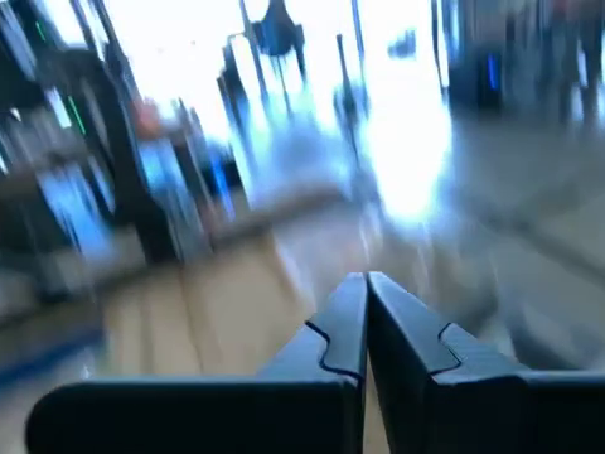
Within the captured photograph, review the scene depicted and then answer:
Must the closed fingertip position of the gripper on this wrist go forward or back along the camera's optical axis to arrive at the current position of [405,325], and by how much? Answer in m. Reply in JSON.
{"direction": "back", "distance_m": 0.036}

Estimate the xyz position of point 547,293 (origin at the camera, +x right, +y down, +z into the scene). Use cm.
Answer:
(100.6, 27.2, 160.3)

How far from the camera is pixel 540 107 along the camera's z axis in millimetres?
3090

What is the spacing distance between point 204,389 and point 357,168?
3143 millimetres

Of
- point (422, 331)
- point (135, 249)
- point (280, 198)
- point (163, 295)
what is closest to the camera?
point (422, 331)

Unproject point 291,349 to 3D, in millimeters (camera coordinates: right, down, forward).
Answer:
(-2, 19, 65)

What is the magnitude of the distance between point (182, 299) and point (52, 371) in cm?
19.9

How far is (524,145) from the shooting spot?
280.6 cm

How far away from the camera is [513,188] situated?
2351 millimetres

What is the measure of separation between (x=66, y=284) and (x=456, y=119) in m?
3.489

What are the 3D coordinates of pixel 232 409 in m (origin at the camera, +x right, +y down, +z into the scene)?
(-0.006, 0.015, 0.035)

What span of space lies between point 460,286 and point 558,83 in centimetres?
315.4

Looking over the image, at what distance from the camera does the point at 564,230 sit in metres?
1.915

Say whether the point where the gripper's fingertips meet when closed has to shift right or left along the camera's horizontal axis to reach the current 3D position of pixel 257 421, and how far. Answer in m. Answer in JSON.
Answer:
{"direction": "left", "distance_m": 0.023}

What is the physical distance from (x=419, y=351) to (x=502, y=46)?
12.708 ft

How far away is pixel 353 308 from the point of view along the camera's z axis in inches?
3.20

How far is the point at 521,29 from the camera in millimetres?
3051

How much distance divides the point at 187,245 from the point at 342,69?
9.633 feet

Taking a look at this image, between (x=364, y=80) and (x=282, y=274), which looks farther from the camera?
(x=364, y=80)

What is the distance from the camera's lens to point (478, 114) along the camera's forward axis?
11.057 ft

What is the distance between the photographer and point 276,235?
0.789 meters

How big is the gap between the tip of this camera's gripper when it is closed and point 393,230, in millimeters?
563

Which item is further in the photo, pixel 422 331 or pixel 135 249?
pixel 135 249

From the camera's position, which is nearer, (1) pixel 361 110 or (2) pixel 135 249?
(2) pixel 135 249

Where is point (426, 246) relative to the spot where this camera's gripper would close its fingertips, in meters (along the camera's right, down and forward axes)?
(0.149, 0.009, 0.433)

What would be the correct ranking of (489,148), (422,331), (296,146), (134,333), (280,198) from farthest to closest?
1. (296,146)
2. (489,148)
3. (280,198)
4. (134,333)
5. (422,331)

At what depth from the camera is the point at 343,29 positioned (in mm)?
3241
